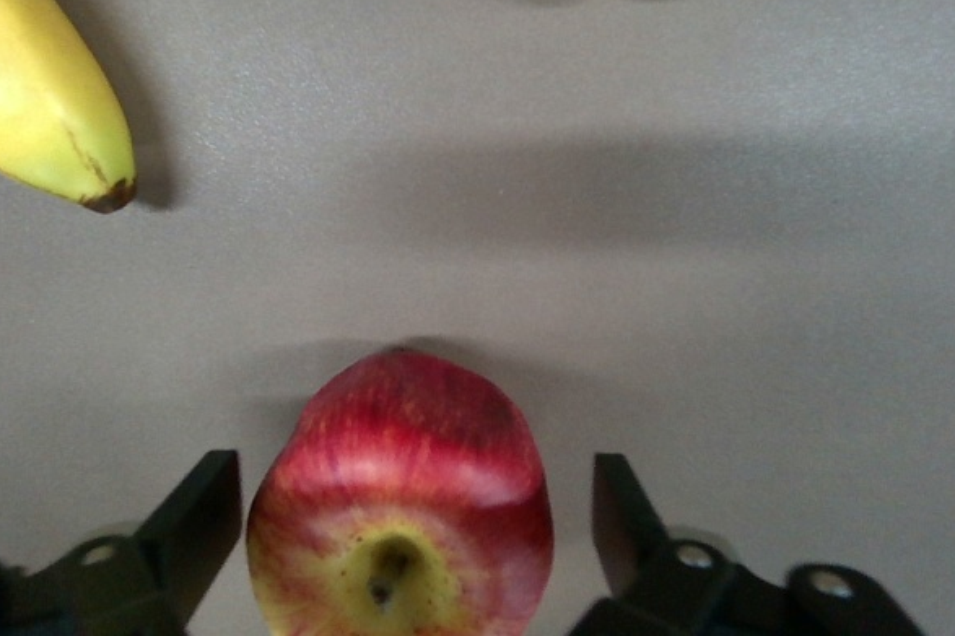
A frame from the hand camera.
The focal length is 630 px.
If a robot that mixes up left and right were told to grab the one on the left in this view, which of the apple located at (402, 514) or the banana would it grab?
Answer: the apple
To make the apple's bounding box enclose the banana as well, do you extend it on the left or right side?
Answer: left
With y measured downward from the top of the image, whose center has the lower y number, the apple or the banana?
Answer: the banana
